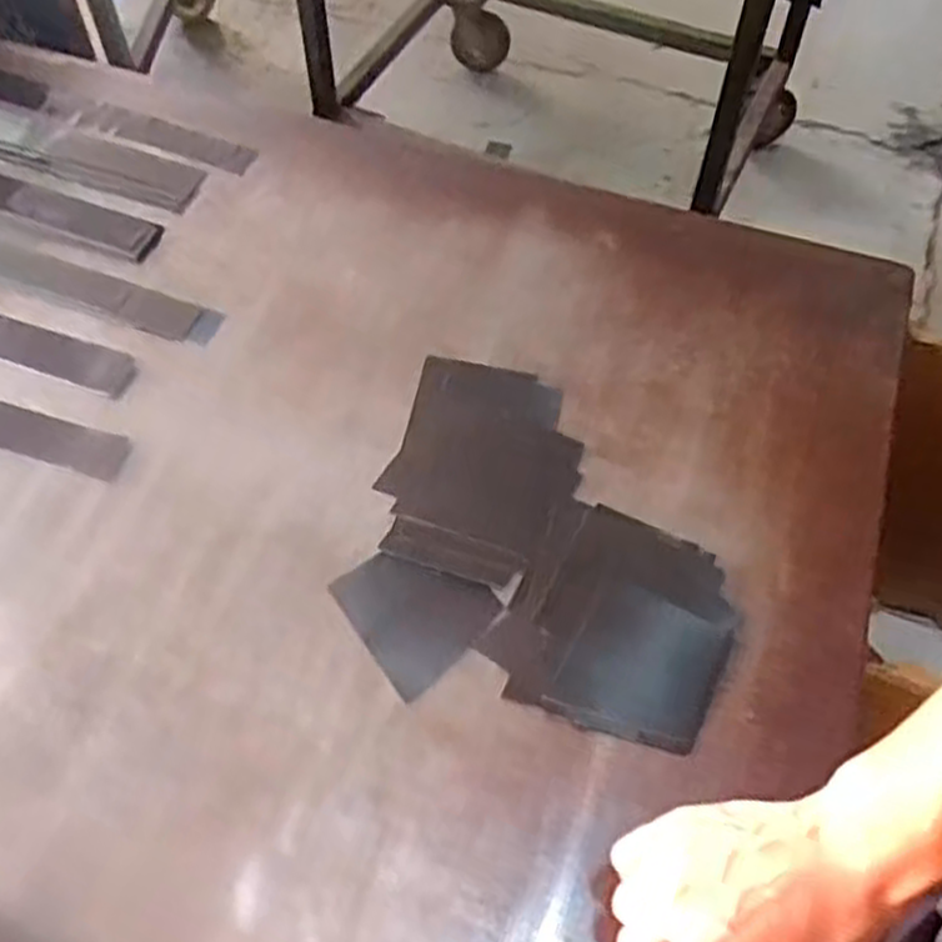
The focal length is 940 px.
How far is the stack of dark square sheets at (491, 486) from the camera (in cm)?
68.7
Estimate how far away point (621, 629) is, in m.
0.62
